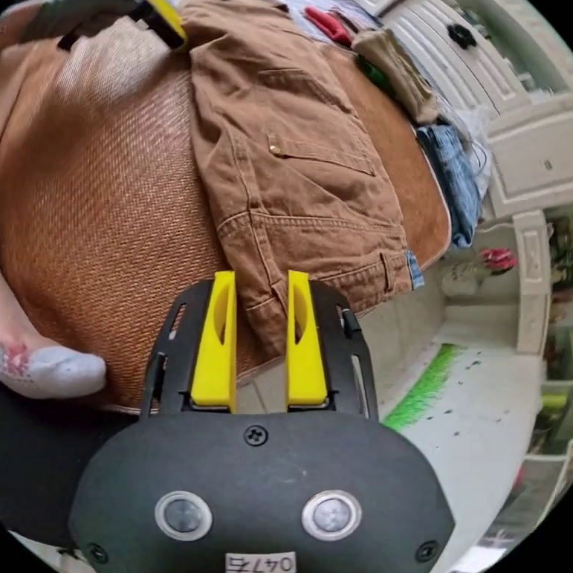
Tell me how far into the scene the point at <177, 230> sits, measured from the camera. 21.6 cm
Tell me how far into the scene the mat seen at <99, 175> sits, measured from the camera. 17.0 cm
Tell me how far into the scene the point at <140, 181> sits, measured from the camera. 19.4 cm
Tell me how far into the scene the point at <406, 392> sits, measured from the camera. 132.5 cm
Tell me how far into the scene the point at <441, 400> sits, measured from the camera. 108.8 cm
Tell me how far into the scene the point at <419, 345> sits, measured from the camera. 162.7 cm
